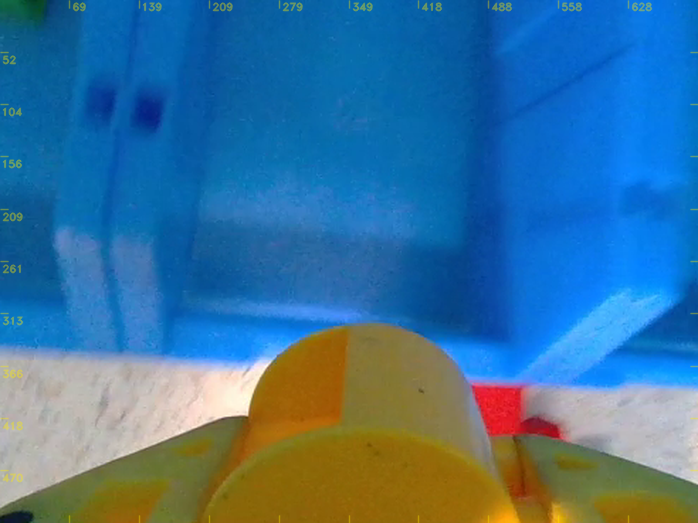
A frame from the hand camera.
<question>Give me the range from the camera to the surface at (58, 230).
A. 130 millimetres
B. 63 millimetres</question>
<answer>A</answer>
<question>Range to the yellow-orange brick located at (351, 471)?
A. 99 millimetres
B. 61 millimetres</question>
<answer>B</answer>
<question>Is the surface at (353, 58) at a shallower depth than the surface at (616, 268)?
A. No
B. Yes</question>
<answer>A</answer>
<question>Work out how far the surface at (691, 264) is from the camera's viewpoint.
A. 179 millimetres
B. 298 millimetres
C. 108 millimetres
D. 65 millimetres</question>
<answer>B</answer>
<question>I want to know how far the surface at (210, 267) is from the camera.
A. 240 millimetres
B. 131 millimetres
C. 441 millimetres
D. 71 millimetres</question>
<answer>A</answer>
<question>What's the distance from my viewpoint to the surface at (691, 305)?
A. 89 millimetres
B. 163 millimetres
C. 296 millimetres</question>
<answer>C</answer>
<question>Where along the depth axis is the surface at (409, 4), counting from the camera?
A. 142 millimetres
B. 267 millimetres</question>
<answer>B</answer>
